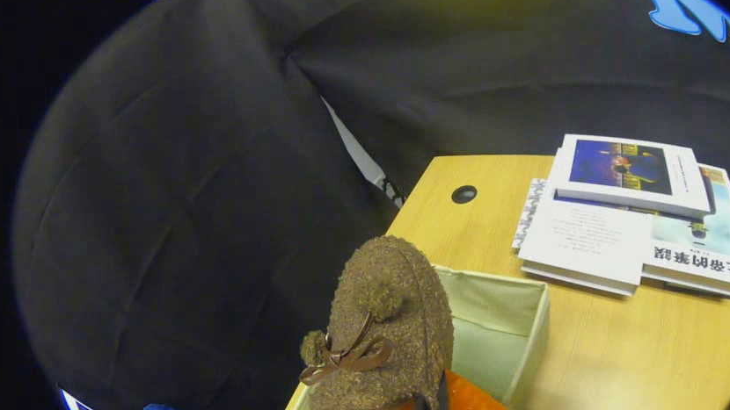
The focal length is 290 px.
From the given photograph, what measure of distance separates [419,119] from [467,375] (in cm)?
68.4

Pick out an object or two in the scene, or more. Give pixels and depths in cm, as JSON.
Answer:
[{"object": "open cream storage box", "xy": [517, 333], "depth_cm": 28.3}, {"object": "brown fuzzy shoe", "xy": [381, 327], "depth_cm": 12.2}]

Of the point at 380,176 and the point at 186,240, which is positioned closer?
the point at 186,240

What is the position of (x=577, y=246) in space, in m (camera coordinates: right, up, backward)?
(0.259, -0.048, -0.283)

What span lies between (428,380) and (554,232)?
317mm

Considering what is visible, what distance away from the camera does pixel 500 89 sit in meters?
0.54

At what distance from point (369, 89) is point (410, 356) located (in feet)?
2.57

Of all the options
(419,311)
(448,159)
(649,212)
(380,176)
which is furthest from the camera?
(380,176)

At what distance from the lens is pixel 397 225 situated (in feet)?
2.06

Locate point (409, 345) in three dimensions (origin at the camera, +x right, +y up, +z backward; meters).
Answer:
(0.017, -0.070, -0.110)

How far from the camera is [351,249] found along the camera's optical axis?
961 mm

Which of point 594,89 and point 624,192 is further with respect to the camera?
point 594,89

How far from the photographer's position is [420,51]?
57.7 cm

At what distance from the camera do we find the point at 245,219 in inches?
29.31

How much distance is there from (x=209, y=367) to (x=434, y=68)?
3.482 feet

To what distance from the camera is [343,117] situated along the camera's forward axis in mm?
908

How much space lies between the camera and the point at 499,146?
647 mm

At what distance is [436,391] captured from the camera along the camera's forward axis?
9.4 cm
